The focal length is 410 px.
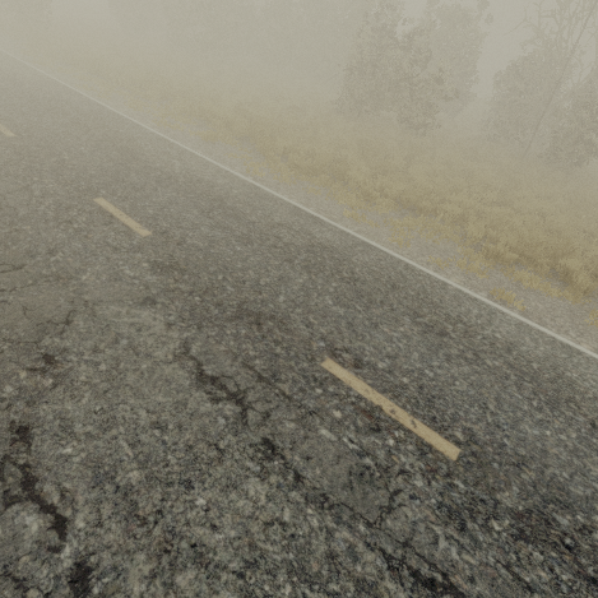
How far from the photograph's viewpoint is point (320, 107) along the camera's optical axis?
742 inches

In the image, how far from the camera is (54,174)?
7.31m

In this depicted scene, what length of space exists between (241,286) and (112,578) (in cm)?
352

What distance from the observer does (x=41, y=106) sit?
411 inches

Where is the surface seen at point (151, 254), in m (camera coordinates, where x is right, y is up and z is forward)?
(-2.17, 0.67, 5.88)

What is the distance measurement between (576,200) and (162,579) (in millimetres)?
15656

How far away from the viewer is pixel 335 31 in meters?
24.2

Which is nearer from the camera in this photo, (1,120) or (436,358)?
(436,358)

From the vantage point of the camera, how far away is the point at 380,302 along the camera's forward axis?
619 cm

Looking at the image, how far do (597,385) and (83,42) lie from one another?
86.7 feet

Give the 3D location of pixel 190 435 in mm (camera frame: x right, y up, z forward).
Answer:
(-982, -1209, 3791)

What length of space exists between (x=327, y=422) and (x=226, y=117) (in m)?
12.1

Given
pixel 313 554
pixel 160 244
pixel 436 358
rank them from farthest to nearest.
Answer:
pixel 160 244 → pixel 436 358 → pixel 313 554

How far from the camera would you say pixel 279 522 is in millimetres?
3378

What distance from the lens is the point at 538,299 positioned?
313 inches

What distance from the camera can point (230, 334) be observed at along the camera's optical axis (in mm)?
4901

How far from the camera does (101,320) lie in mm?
4651

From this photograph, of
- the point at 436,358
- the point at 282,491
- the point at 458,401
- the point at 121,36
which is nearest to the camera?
the point at 282,491

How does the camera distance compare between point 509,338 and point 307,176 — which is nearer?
point 509,338

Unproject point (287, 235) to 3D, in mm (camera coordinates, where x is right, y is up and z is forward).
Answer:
(-218, 1193, 7384)

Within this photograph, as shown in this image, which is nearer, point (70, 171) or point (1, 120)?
point (70, 171)

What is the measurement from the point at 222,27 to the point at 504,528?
94.7 ft

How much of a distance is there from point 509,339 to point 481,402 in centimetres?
173
